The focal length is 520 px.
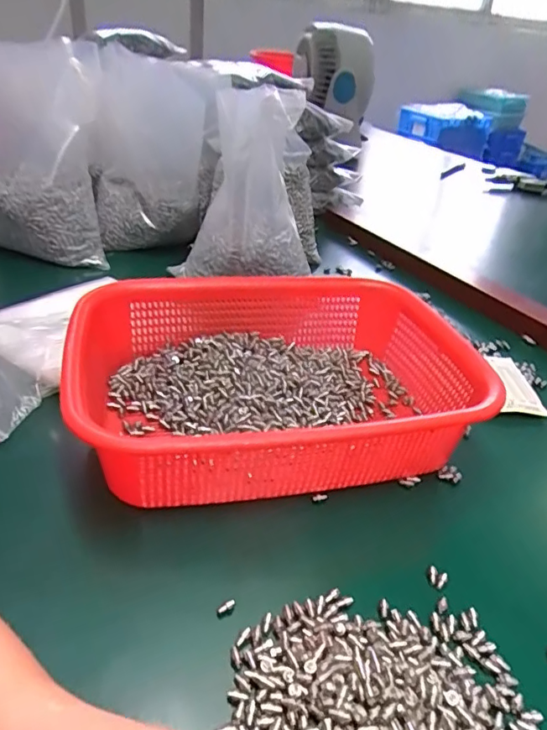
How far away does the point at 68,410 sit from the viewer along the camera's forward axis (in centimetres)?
28.4

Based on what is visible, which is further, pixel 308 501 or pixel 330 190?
pixel 330 190

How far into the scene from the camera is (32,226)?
1.947 feet

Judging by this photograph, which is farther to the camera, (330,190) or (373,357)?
(330,190)

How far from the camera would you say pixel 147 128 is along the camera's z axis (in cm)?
85.6

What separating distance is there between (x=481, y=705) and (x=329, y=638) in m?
0.076

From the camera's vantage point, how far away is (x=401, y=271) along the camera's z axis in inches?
26.85

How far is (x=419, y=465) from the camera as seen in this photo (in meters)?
0.361

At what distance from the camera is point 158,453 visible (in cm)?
27.2

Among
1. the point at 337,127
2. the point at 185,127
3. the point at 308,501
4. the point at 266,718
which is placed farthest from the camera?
the point at 185,127

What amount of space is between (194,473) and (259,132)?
0.303 meters

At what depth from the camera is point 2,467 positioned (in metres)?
0.340

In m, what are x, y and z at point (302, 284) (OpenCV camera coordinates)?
(0.026, -0.072, 0.464)

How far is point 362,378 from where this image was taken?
1.492 ft

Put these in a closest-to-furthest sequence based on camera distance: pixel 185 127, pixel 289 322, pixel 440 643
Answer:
1. pixel 440 643
2. pixel 289 322
3. pixel 185 127

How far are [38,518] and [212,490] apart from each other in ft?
0.386

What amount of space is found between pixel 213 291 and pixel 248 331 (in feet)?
0.164

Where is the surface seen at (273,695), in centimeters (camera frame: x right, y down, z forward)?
(0.0, 15.3, 23.9)

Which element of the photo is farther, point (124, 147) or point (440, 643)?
point (124, 147)

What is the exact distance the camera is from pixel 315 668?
0.819 ft

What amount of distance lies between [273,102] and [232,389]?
241 mm

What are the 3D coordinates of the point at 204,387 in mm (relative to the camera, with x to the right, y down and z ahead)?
(-54, 17, 404)

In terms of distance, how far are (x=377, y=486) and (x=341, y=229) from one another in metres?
0.505
